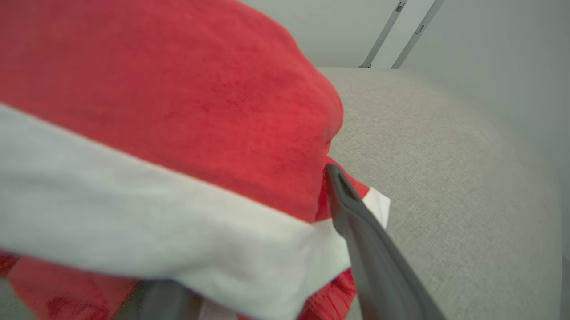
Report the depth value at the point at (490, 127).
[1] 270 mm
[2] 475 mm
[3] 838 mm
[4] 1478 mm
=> 2
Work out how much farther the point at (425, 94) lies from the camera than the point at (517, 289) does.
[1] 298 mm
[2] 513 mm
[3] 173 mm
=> 1
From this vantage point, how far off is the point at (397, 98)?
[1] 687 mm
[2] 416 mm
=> 2
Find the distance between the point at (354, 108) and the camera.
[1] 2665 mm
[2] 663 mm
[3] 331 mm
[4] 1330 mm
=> 3
